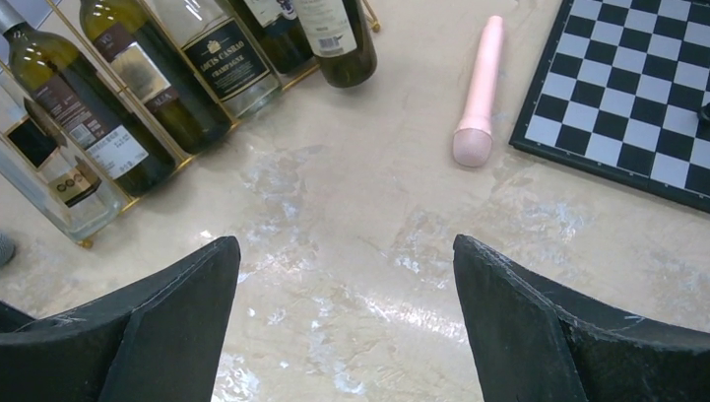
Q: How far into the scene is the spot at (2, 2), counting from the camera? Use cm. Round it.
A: I'd estimate 44cm.
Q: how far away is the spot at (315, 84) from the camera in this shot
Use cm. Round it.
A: Roughly 61cm.
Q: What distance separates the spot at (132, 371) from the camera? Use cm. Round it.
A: The camera is 7cm from the spot at (132, 371).
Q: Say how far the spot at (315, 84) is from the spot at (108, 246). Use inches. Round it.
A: approx 14in
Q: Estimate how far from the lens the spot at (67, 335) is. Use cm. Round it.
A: It's 6cm away.
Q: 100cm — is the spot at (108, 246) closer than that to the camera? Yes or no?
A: Yes
